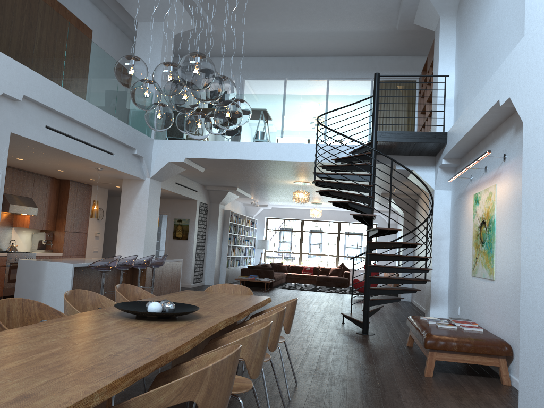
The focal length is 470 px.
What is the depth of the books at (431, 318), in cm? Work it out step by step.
Edges: (420, 318), (439, 318)
True size: about 25.6 cm
Size in pixels = 439 - 420 = 19 px
Depth = focal length * true size / size in pixels = 470 * 25.6 / 19 = 633.3 cm
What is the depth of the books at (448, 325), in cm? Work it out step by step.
Edges: (435, 325), (457, 327)
True size: about 26.6 cm
Size in pixels = sqrt((457 - 435)^2 + (327 - 325)^2) = 22 px
Depth = focal length * true size / size in pixels = 470 * 26.6 / 22 = 568.3 cm
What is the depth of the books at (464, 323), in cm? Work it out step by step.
Edges: (451, 322), (478, 324)
True size: about 34.4 cm
Size in pixels = sqrt((478 - 451)^2 + (324 - 322)^2) = 27 px
Depth = focal length * true size / size in pixels = 470 * 34.4 / 27 = 598.8 cm
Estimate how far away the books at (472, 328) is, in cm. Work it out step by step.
Edges: (459, 327), (483, 329)
True size: about 29.3 cm
Size in pixels = sqrt((483 - 459)^2 + (329 - 327)^2) = 24 px
Depth = focal length * true size / size in pixels = 470 * 29.3 / 24 = 573.8 cm
